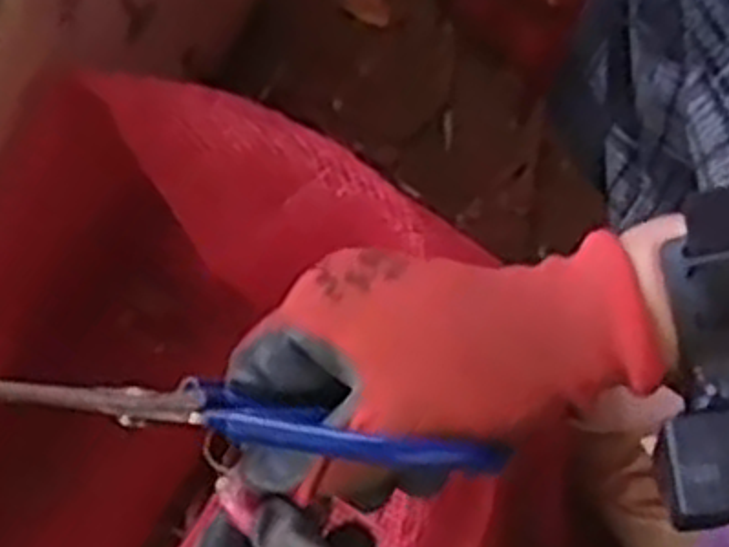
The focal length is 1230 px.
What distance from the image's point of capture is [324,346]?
38.9 cm

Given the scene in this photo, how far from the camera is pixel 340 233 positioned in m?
0.570

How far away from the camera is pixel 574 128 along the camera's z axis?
2.269ft

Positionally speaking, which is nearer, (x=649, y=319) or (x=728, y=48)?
(x=649, y=319)

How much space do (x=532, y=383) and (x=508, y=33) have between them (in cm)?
51.6

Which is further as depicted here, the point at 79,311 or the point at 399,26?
the point at 399,26

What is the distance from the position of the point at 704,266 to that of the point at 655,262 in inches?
0.58

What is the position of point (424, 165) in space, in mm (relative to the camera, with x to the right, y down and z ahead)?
(43, -77, 877)

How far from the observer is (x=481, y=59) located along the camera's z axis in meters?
0.873

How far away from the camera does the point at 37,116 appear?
0.625 m

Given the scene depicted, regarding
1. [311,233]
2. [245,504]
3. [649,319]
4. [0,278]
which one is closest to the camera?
[649,319]

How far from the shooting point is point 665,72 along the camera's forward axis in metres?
0.528

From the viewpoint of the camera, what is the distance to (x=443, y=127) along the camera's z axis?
0.886 m

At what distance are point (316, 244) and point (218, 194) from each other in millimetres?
52

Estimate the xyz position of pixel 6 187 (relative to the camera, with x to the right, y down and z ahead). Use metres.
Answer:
(-0.186, -0.045, 0.633)

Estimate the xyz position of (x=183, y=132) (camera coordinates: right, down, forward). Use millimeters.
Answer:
(-84, -66, 571)

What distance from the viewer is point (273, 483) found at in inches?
15.92

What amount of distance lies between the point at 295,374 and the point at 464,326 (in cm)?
5.9

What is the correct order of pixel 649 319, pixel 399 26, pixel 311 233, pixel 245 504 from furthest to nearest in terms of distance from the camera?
1. pixel 399 26
2. pixel 311 233
3. pixel 245 504
4. pixel 649 319

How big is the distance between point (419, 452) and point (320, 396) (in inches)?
1.76

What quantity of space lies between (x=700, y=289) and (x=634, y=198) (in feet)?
0.767

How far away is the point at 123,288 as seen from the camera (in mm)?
674

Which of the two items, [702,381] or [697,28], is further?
[697,28]
